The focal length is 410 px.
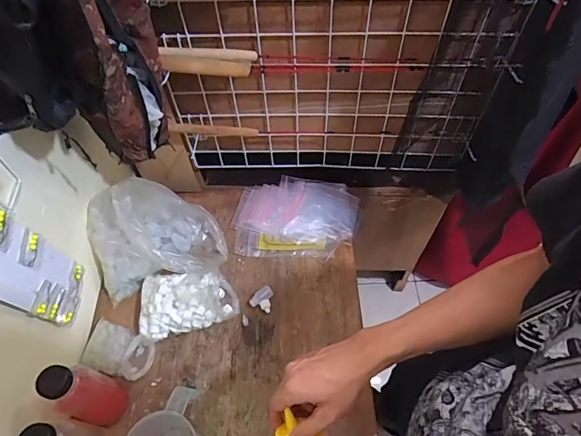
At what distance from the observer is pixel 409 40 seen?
25.91 inches

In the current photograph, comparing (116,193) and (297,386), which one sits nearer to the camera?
(297,386)

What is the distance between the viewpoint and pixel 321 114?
2.641 ft

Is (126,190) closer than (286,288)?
Yes

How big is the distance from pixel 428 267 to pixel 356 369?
996 millimetres

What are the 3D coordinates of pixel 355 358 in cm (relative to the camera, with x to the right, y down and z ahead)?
(7.2, 15.8, 45.5)

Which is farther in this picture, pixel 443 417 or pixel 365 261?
pixel 365 261

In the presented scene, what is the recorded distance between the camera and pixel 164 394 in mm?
683

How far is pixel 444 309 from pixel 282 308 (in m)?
0.36

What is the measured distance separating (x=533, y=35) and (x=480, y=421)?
55.4 cm

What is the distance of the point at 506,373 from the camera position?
0.38 m

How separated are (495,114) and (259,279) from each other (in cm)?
52.7

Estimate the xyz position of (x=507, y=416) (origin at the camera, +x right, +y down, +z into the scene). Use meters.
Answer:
(0.160, 0.146, 0.299)

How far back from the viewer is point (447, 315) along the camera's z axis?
0.45 metres

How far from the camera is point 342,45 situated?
671mm

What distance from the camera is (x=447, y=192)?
980 millimetres

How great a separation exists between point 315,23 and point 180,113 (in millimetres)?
320

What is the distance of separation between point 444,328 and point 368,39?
0.47 m

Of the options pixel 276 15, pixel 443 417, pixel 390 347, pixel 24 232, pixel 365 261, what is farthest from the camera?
pixel 365 261

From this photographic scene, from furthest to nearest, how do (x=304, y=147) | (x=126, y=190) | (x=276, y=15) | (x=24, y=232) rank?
(x=304, y=147)
(x=126, y=190)
(x=276, y=15)
(x=24, y=232)

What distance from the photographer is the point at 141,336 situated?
2.339 ft

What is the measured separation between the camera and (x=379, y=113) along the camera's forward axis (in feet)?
2.61

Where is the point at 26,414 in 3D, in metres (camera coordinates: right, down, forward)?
(-0.341, 0.254, 0.528)
